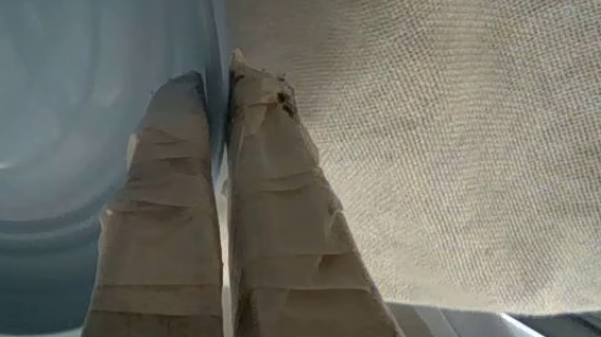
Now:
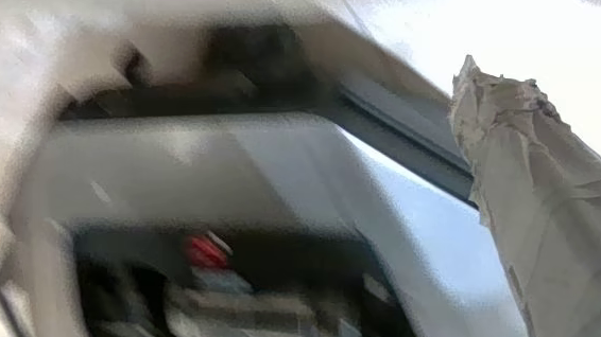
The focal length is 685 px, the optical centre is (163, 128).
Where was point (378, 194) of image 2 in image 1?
out of view
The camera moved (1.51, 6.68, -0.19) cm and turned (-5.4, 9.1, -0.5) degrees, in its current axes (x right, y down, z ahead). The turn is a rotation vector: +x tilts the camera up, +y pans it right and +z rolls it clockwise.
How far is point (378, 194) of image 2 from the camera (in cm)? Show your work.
Match in image 1: out of view, so can't triangulate
Depth ≈ 45.3 cm
